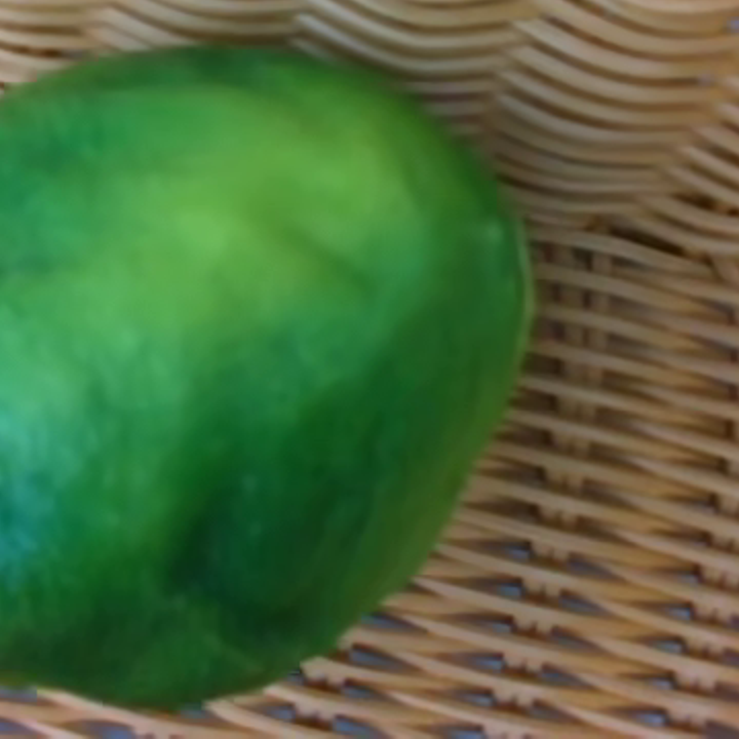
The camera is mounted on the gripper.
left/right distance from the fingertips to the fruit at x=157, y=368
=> Should be 16 millimetres left.
